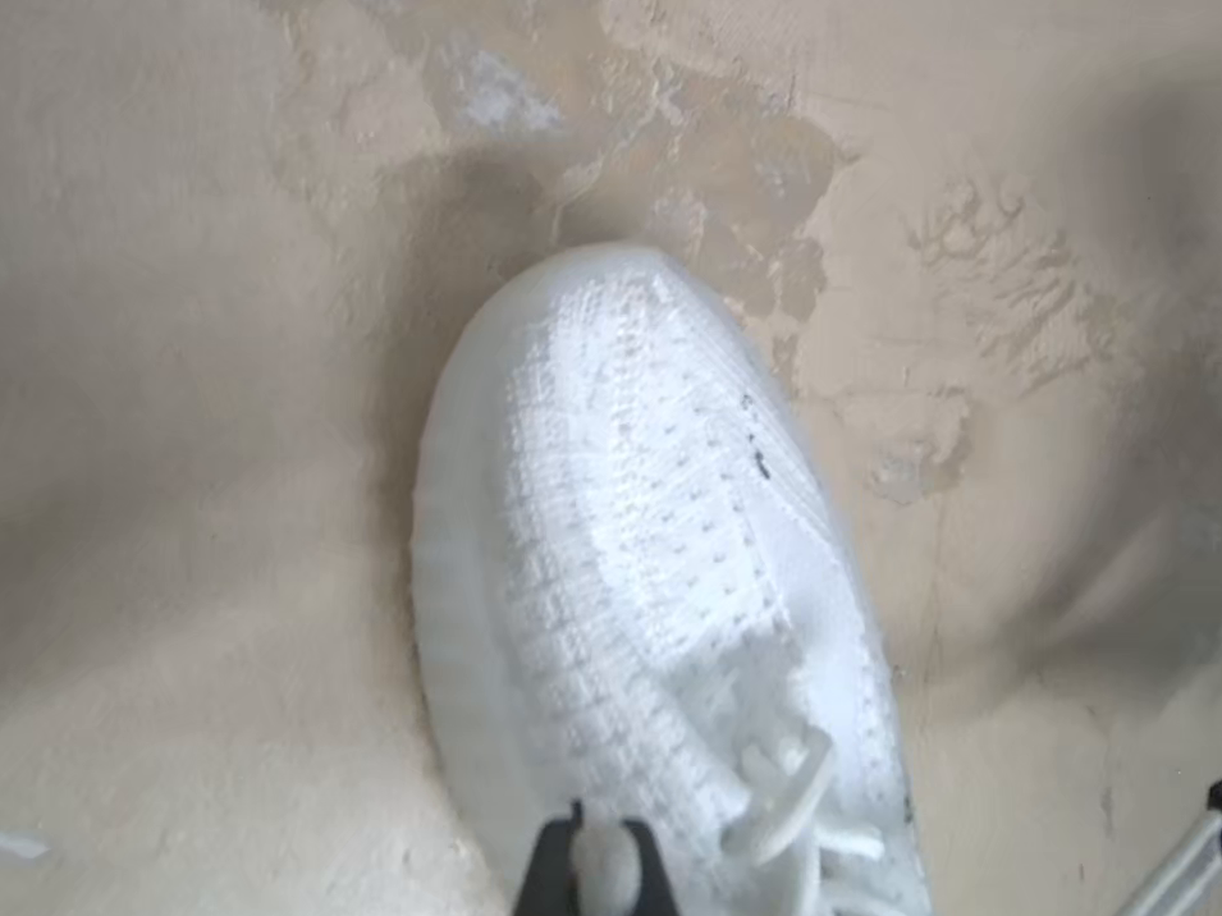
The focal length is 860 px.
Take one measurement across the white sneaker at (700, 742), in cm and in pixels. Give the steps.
Actual span ≈ 8.4 cm
Edge pixels: (469, 820), (889, 680)
Apparent span = sqrt((889 - 469)^2 + (820 - 680)^2) = 443 px
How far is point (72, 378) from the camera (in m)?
0.130
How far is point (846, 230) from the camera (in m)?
0.217
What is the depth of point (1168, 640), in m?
0.288
